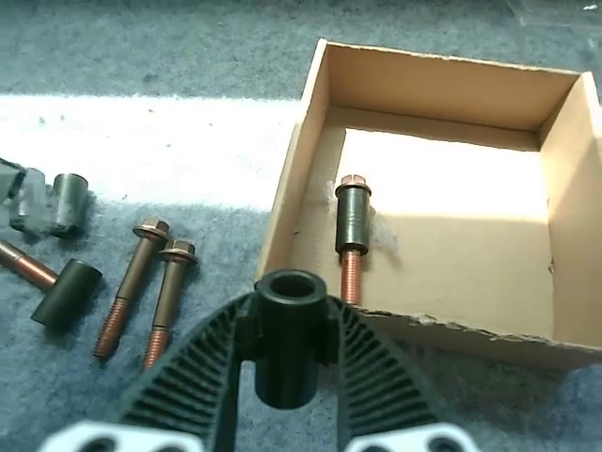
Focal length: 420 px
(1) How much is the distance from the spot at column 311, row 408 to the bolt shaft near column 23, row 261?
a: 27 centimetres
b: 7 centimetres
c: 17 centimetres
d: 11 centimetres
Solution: c
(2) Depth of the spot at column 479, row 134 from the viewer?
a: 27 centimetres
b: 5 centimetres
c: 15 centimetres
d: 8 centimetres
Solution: a
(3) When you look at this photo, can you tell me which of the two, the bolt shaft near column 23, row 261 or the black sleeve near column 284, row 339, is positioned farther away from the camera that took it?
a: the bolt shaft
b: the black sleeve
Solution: a
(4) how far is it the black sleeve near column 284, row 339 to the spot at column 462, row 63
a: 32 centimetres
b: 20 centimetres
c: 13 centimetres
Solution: b
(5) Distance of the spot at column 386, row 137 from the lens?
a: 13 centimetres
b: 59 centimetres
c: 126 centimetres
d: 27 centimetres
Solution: d
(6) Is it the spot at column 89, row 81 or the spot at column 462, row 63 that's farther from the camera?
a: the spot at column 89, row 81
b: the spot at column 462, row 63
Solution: a
